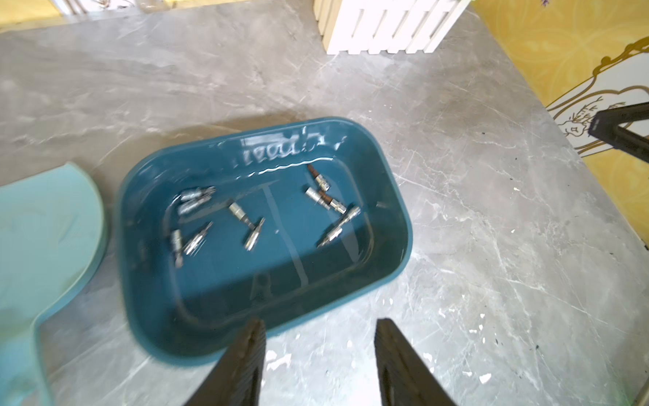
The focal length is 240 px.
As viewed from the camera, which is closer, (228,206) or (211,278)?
(211,278)

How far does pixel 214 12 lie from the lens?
340 millimetres

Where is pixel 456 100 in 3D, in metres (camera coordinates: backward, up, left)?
(-0.415, 0.164, -0.223)

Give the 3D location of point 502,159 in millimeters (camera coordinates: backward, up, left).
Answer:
(-403, 67, -289)

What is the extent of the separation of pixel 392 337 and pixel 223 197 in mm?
235

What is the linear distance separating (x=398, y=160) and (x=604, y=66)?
439 mm

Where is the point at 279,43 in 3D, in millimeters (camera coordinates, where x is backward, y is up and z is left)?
(-355, 223, 68)

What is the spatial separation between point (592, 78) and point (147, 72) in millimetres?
740

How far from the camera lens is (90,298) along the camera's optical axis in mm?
218

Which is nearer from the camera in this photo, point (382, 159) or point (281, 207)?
point (382, 159)

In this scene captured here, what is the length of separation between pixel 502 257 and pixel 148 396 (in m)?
0.431

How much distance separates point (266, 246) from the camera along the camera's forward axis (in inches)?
10.59

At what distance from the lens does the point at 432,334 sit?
293mm

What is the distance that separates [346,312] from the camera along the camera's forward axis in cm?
27.5

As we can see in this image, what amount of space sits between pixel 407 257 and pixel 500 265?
196mm

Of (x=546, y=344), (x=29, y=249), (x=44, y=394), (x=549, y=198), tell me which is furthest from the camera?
(x=549, y=198)

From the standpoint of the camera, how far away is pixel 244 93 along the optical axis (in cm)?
31.7

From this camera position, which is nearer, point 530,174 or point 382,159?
point 382,159

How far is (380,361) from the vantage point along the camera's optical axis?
8.9 centimetres

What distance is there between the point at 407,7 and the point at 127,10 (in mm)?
383

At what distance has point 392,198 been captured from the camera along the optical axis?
0.259m

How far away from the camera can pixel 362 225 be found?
30.1cm

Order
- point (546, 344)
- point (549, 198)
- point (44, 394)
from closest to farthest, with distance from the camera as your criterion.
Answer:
point (44, 394), point (546, 344), point (549, 198)
